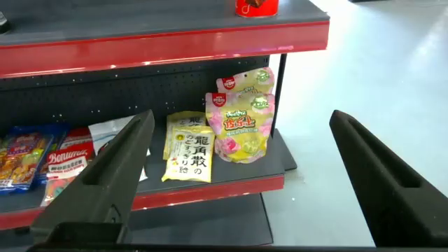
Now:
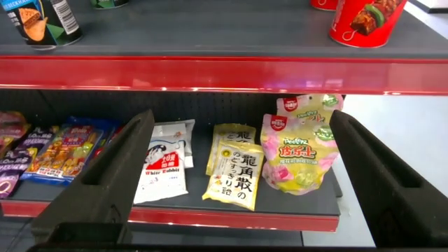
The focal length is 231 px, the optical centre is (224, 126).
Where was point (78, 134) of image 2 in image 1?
[25, 142]
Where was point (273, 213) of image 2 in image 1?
[227, 182]
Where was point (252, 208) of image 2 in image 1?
[208, 180]
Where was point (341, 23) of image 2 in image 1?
[239, 0]
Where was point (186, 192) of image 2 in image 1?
[146, 177]
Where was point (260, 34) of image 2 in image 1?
[179, 15]
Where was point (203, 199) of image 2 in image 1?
[162, 180]
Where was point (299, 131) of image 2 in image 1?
[238, 104]
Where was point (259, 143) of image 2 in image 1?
[207, 122]
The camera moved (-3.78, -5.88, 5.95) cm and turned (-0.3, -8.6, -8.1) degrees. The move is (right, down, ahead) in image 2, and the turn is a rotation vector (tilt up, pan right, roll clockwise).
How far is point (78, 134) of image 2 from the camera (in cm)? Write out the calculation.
In image 1: (25, 142)
Lens distortion: small
Corrected for the turn = (25, 142) rotated by (0.3, 8.6, 8.1) degrees = (79, 116)
Shift in y = 116 − 134 = -18 px
Pixels from centre = 116 − 126 = -10 px
Depth = (focal length × move down − pixels from centre × move ahead) ÷ shift = (231 × (-5.88) − (-10) × 5.95) ÷ (-18) = (-1358.28 − (-59.5)) ÷ (-18) = -1298.78 ÷ (-18) = 72.2 cm
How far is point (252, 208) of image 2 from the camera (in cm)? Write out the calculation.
In image 1: (208, 180)
Lens distortion: small
Corrected for the turn = (208, 180) rotated by (0.3, 8.6, 8.1) degrees = (235, 178)
Shift in y = 178 − 208 = -30 px
Pixels from centre = 178 − 126 = 52 px
Depth = (focal length × move down − pixels from centre × move ahead) ÷ shift = (231 × (-5.88) − 52 × 5.95) ÷ (-30) = (-1358.28 − 309.4) ÷ (-30) = -1667.68 ÷ (-30) = 55.6 cm
